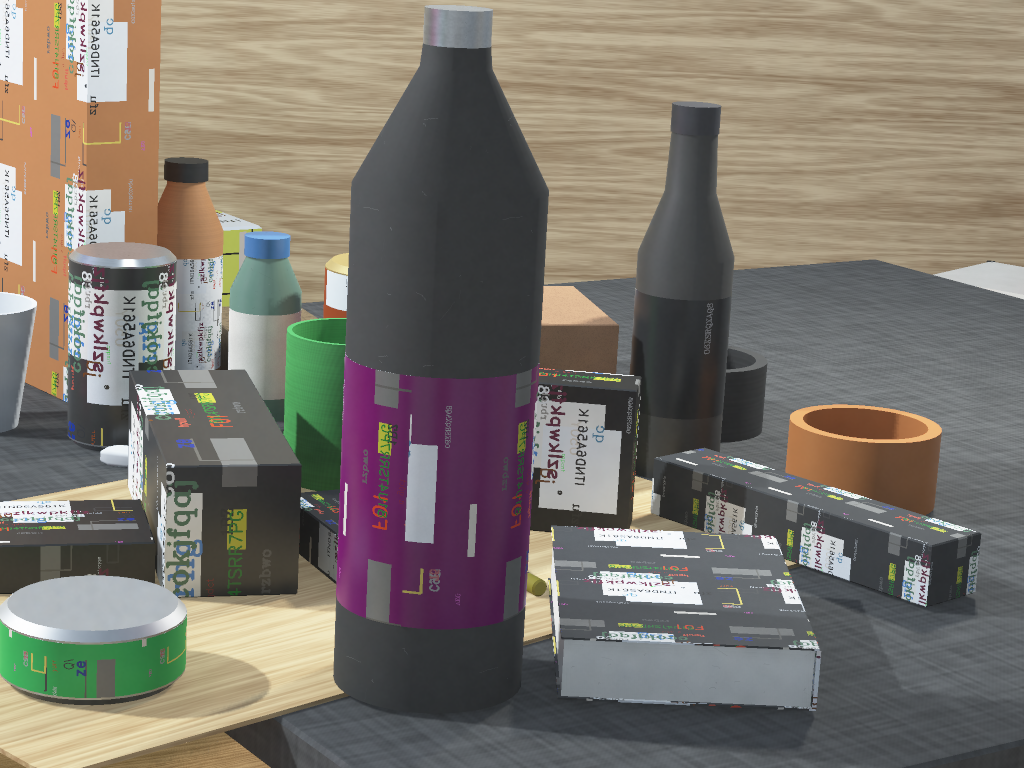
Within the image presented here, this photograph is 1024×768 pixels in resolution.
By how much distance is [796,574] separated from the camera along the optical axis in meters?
1.29

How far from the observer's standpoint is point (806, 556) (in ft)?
4.25

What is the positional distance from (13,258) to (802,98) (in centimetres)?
241.1

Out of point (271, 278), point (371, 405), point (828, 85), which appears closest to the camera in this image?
point (371, 405)

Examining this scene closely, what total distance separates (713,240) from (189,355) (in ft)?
1.27

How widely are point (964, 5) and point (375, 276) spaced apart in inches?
117.36

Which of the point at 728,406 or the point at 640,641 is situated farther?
the point at 728,406

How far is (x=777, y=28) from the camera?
3816 millimetres

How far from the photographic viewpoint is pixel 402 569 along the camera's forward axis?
1044 mm

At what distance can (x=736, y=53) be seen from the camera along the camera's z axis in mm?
3820

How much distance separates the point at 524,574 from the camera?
107.5 centimetres

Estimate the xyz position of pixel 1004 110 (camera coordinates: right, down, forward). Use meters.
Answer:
(0.814, -0.452, 3.887)

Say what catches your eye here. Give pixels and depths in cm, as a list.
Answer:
- box (819, 525): 128.7 cm

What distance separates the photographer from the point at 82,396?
4.767ft

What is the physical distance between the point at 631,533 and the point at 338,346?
232 mm

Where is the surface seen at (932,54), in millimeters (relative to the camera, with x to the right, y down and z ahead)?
(689, -540, 3852)

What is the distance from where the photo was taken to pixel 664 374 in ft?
4.75

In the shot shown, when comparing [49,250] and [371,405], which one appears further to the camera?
[49,250]
